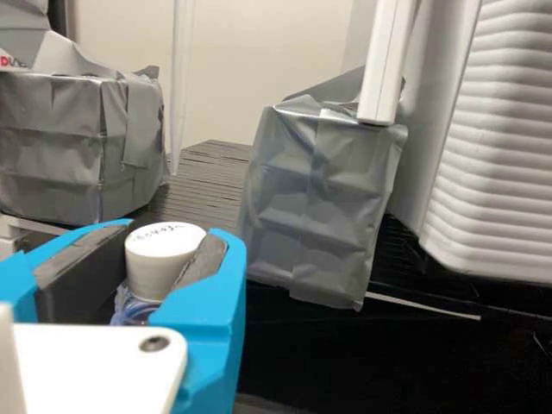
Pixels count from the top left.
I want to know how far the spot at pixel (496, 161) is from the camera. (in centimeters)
19
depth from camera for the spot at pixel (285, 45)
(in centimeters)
77
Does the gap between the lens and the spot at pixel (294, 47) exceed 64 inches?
No.
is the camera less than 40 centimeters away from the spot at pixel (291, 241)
Yes.
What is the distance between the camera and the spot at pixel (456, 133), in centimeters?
21
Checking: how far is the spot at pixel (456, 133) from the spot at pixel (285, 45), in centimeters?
64
